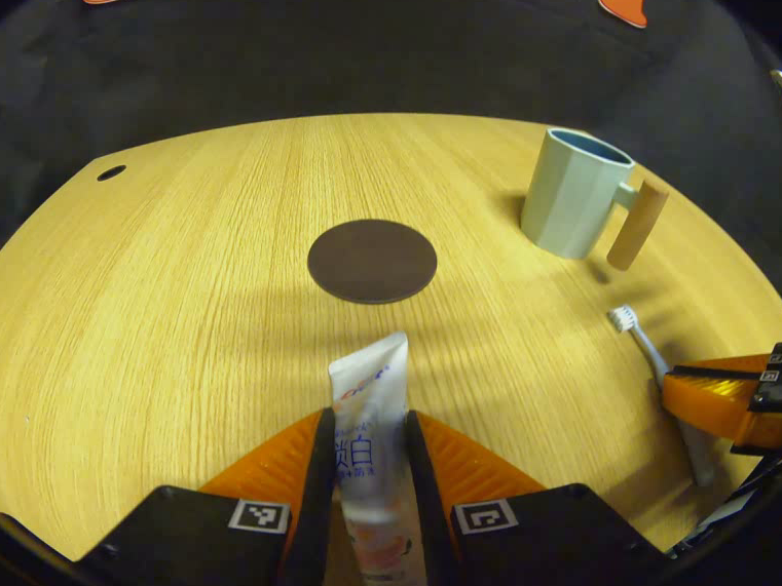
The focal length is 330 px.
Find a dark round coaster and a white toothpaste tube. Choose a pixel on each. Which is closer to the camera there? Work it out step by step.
Dark round coaster: at (373, 260), depth ≈ 23.7 cm
White toothpaste tube: at (370, 396), depth ≈ 12.8 cm
Depths: 12.8 < 23.7
Closer to the camera: white toothpaste tube
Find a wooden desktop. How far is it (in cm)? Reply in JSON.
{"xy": [143, 314], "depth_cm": 19.9}
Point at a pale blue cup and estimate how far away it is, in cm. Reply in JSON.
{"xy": [571, 192], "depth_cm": 19.6}
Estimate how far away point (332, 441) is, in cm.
11.5
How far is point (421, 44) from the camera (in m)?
0.397
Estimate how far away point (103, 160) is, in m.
0.437
